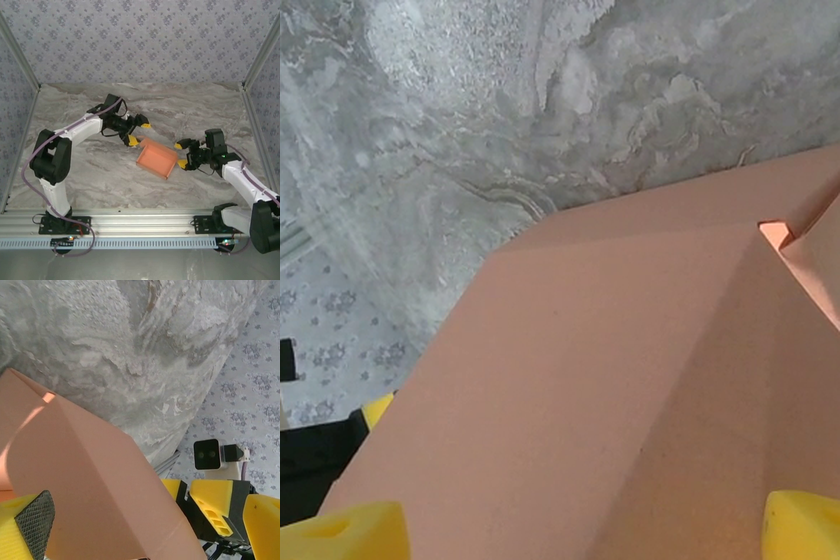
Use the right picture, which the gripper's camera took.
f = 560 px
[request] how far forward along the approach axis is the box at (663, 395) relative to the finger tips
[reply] Approximately 13mm
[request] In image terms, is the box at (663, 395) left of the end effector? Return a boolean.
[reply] False
